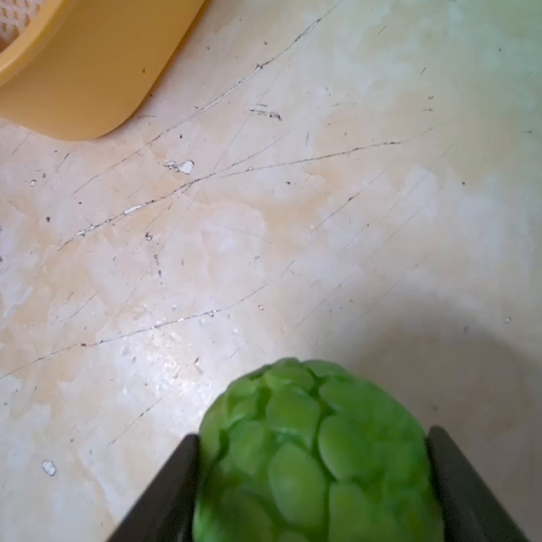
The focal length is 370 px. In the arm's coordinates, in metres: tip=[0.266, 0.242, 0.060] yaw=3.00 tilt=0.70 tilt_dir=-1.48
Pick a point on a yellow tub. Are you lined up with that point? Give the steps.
Yellow tub: at (72, 76)
Spot straight below the gripper: (304, 461)
Offset right in the image ≈ -0.092 m
Offset up in the image ≈ 0.118 m
Image right, in the arm's axes = (cos(yaw), sin(yaw)) = (cos(3.00), sin(3.00)) = (-0.990, 0.141)
Image up, in the arm's axes = (-sin(yaw), cos(yaw)) = (-0.141, -0.990)
Move = offset right · image right + offset up · image up = -0.092 · (-0.990, 0.141) + 0.118 · (-0.141, -0.990) = (0.074, -0.130) m
Target = tip + move = (0.266, 0.242) + (0.074, -0.130) = (0.340, 0.112) m
Length of the move = √(0.074² + (-0.130)²) = 0.150 m
Lined up (within 0.02 m)? 0.150 ≥ 0.02, so no
